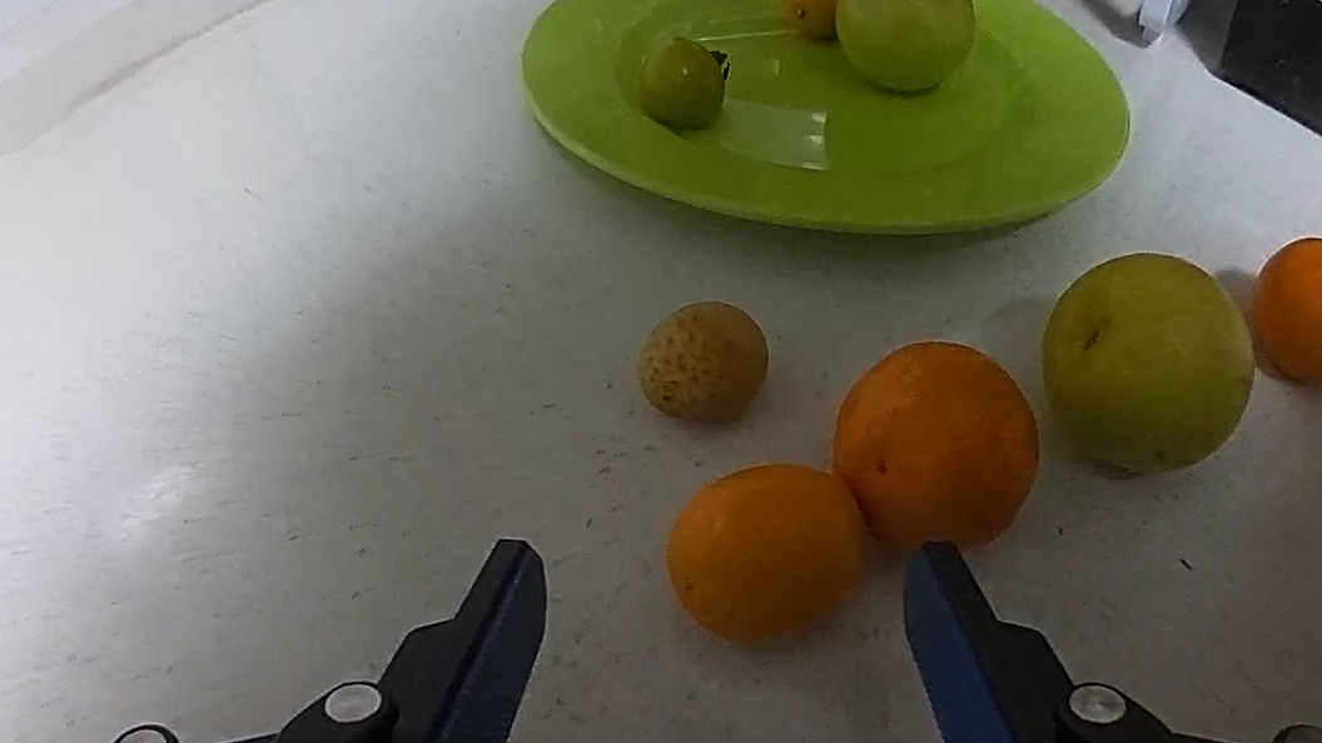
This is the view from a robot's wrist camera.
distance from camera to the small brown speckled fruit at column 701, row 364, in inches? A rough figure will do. 6in
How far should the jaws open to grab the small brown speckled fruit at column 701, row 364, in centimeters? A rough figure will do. 3cm
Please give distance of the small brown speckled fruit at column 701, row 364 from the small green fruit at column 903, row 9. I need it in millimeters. 153mm
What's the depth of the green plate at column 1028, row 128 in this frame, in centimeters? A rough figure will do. 24cm
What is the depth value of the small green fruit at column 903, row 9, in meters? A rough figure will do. 0.23m
